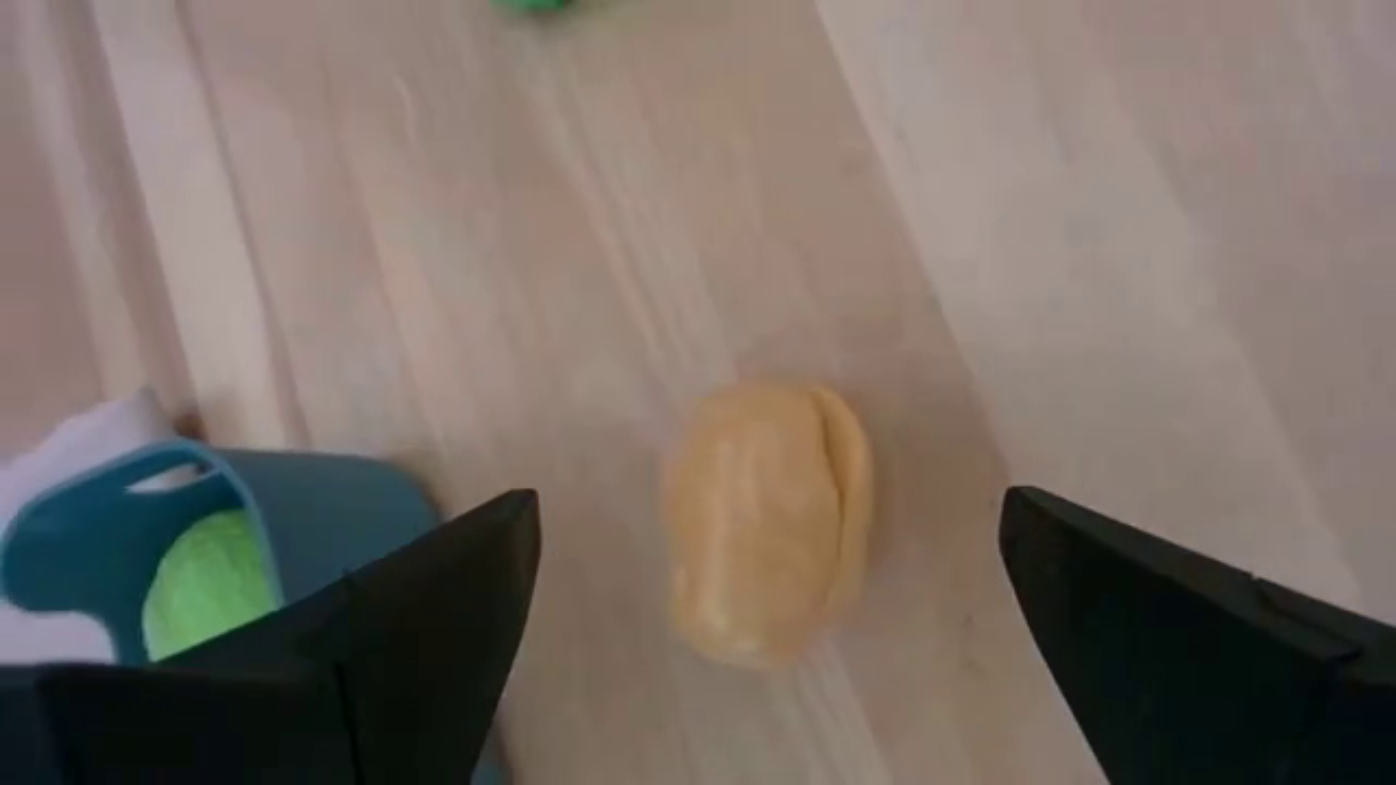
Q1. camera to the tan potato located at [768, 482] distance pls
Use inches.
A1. 5.1 in

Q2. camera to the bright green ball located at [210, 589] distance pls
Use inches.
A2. 6.8 in

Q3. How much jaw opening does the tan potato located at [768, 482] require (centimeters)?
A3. 3.9 cm

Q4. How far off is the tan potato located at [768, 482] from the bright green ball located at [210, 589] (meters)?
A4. 0.144 m

